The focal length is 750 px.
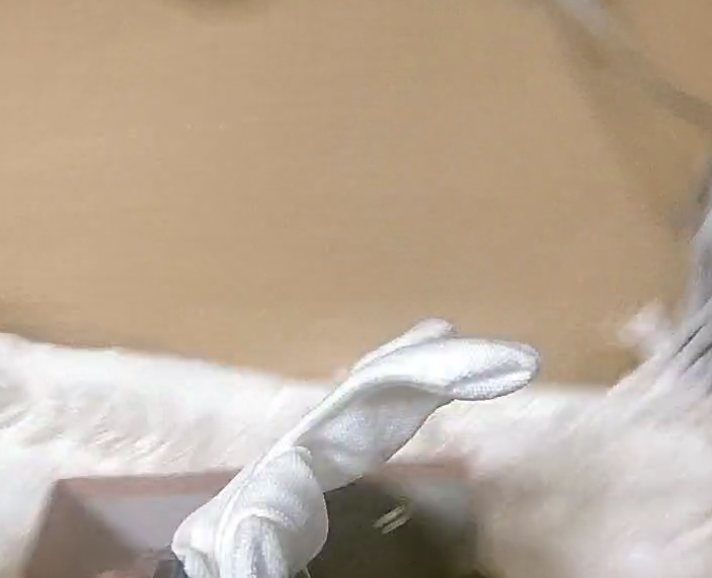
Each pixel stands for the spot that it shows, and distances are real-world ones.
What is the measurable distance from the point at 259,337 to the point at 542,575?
0.166 m

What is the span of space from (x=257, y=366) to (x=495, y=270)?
0.123m

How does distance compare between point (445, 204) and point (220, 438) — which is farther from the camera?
point (220, 438)

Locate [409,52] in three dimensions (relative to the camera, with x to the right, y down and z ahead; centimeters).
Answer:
(2.2, -8.8, 27.0)

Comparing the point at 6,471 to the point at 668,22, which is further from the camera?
the point at 6,471

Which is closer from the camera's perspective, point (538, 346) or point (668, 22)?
point (668, 22)

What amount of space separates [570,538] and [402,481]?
7.9 cm

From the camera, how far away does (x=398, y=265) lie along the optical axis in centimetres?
31.6

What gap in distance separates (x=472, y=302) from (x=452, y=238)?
3.0cm

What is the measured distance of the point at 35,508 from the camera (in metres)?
0.338

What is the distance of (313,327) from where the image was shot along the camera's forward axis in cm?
33.8

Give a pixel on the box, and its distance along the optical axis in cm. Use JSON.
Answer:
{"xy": [107, 518], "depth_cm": 31.1}

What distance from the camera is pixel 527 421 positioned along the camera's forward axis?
1.037ft

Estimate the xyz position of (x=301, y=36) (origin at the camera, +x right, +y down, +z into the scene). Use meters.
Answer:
(-0.018, -0.095, 0.273)

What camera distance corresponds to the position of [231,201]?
0.314 metres

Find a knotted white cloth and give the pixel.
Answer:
[350,407]

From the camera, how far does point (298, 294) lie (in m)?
0.331

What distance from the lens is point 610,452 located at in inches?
11.60

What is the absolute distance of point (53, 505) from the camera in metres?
0.307
